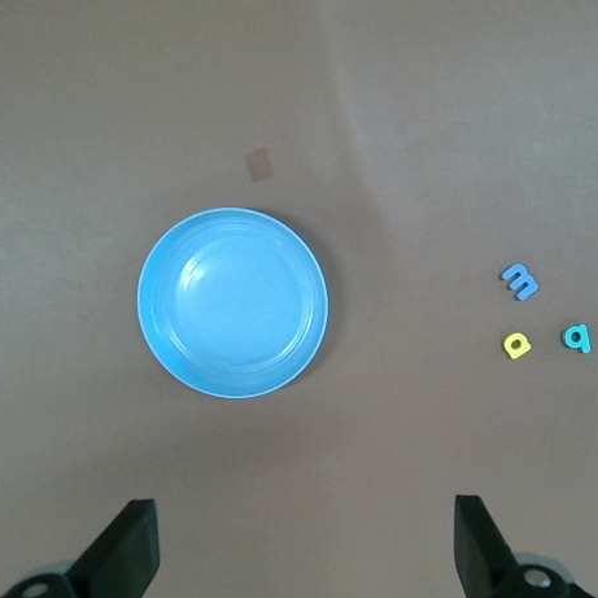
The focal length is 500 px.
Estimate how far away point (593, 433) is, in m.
0.56
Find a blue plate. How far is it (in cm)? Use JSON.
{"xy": [230, 292], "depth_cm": 53.5}
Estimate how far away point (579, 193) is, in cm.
51.8
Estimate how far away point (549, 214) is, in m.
0.52
